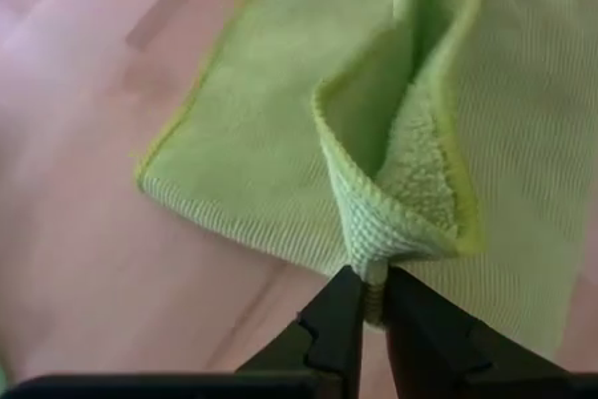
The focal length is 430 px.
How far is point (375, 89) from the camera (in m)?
0.139
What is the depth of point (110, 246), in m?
0.179
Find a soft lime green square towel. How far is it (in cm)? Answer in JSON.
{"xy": [489, 138], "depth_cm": 15.9}
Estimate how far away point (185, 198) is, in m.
0.174
